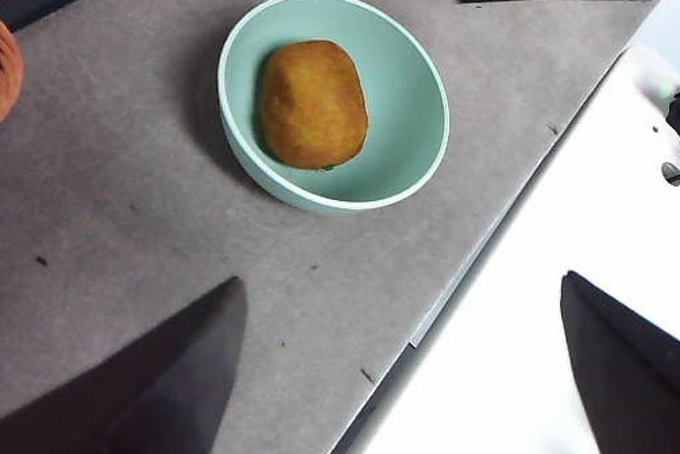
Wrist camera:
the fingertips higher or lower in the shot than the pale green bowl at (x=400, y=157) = lower
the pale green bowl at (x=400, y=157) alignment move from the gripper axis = left 0.2 in; down 2.1 in
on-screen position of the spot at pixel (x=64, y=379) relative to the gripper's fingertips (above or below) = below
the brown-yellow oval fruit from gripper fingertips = 7.7 in
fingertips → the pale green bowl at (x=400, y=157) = 8.5 in
